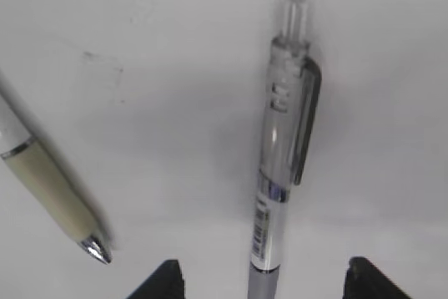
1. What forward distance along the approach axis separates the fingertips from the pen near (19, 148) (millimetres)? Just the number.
29
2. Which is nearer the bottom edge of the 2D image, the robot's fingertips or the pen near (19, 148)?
the robot's fingertips
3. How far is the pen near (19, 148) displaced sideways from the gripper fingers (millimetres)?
77 left
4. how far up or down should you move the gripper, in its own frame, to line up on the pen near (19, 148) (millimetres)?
29 up
